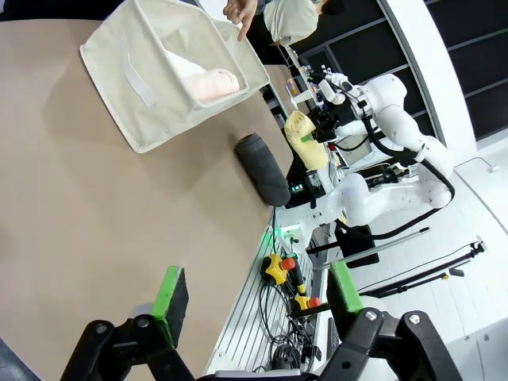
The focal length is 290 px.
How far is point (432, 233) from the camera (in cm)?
286.5
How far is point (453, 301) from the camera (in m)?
2.003
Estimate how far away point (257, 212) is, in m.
0.722
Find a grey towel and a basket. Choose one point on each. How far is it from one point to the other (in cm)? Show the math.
Grey towel: at (263, 168), depth ≈ 72.7 cm
Basket: at (136, 79), depth ≈ 36.3 cm
Difference across the image ≈ 21.5 cm
Depth difference = 72.7 − 36.3 = 36.4 cm
Distance = √(difference across the image² + depth difference²) = √(21.5² + 36.4²) = 42.3 cm
